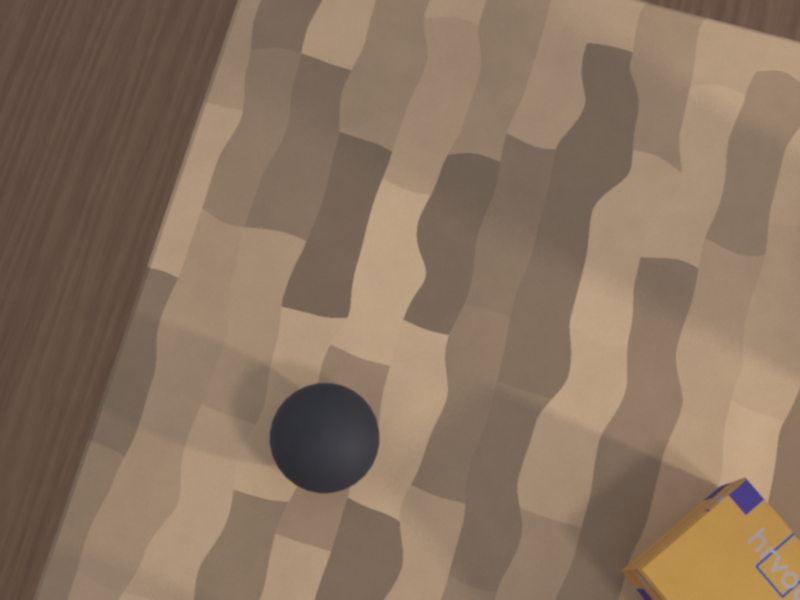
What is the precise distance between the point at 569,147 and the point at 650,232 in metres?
0.047

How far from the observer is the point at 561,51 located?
0.515 metres

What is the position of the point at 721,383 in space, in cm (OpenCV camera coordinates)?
(12.2, 3.2, 48.4)

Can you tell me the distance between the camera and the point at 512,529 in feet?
1.548

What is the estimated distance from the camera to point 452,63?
51.4 cm

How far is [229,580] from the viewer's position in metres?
0.468

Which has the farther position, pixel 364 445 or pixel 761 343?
pixel 761 343

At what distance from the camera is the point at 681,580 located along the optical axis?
430mm

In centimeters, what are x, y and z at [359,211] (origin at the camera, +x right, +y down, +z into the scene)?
(-1.6, -3.5, 50.0)

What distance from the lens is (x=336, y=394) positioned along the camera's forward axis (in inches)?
17.71

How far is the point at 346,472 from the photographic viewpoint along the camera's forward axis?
0.445 metres

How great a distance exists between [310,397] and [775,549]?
0.551 feet

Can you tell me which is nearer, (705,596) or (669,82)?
(705,596)

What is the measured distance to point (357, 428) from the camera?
1.460 ft

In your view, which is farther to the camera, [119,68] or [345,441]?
[119,68]

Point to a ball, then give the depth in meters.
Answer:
(324, 438), 0.440 meters

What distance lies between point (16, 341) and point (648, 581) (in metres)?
0.956
